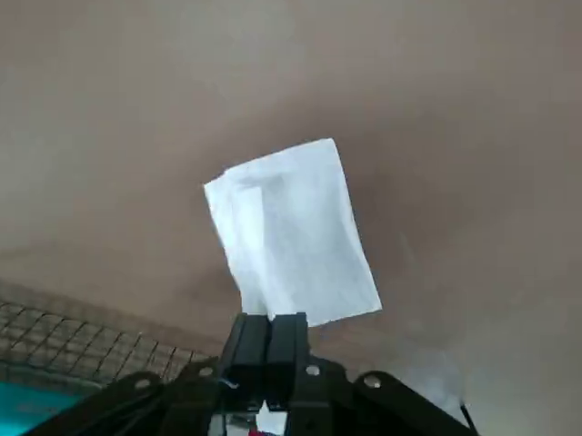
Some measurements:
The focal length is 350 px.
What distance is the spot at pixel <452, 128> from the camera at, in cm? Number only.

20.4

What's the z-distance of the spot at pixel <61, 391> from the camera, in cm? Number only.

27.4

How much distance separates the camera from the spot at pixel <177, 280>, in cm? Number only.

24.6

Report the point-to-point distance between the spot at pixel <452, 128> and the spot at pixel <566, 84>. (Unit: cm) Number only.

6.4

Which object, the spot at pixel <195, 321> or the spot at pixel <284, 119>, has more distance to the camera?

spot at pixel <195, 321>

